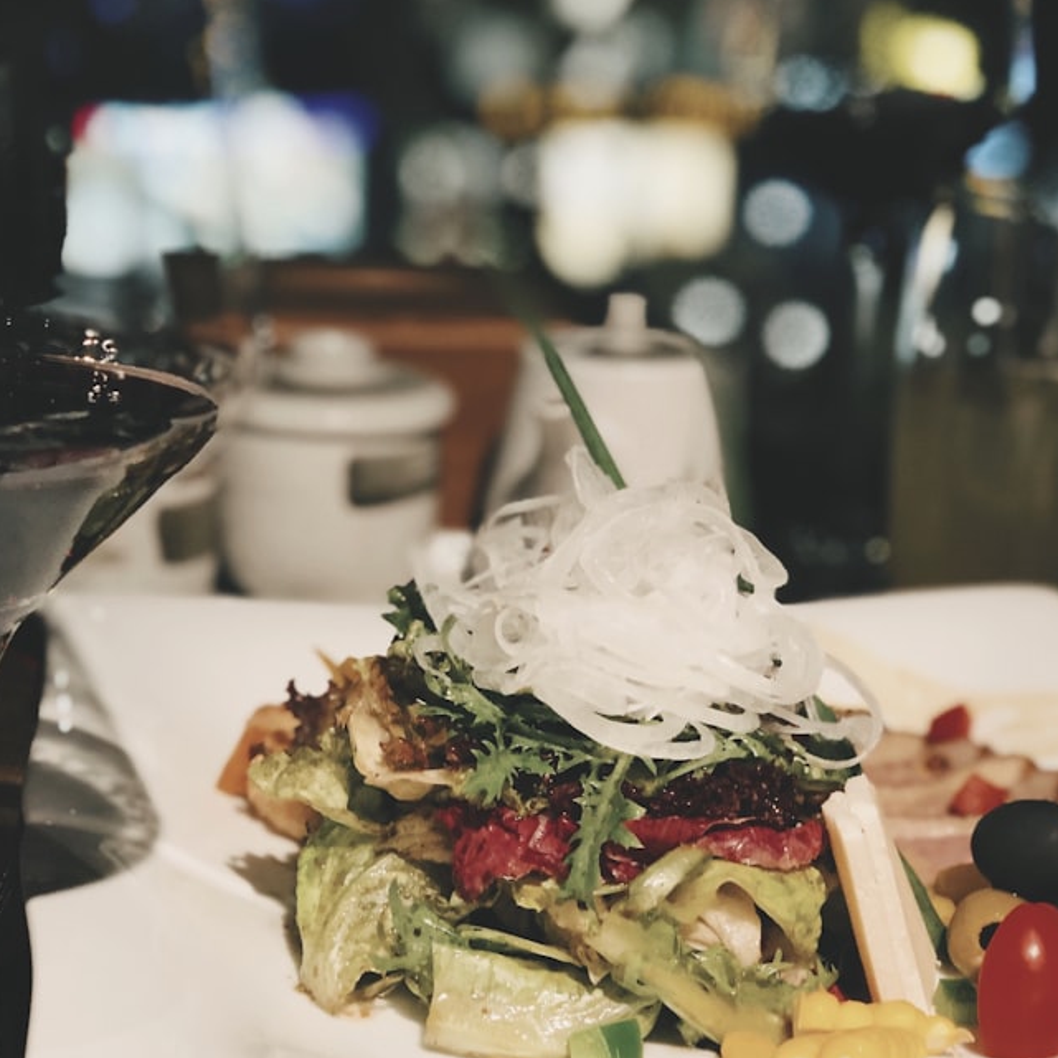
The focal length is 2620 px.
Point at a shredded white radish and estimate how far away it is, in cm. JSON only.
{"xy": [636, 619], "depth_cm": 49.4}
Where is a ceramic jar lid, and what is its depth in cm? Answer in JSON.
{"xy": [344, 390], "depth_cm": 74.4}
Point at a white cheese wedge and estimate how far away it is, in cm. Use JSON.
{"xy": [880, 898], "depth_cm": 48.9}
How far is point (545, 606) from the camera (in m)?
0.498
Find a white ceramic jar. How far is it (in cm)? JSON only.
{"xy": [330, 471], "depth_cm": 72.6}
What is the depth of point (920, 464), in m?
0.758
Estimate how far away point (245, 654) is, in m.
0.613
